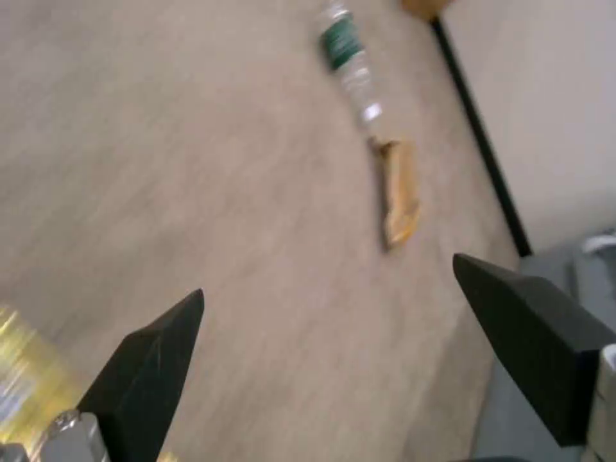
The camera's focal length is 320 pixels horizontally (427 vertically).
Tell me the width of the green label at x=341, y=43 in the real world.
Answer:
6.2 cm
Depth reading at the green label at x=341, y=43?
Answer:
54.6 cm
